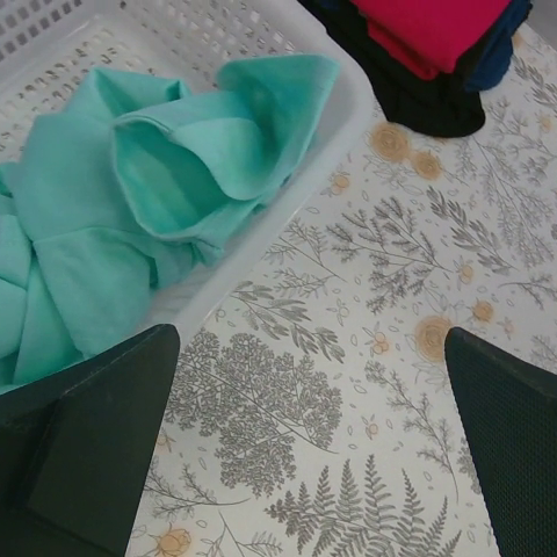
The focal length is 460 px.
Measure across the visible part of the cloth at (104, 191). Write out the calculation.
Real size ≈ 12.5 cm
Endpoints: (39, 117), (181, 279)
Size in the image = √((181 - 39)² + (279 - 117)²) = 215 px
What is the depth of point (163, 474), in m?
0.307
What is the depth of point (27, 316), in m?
0.251
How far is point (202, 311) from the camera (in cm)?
23.3
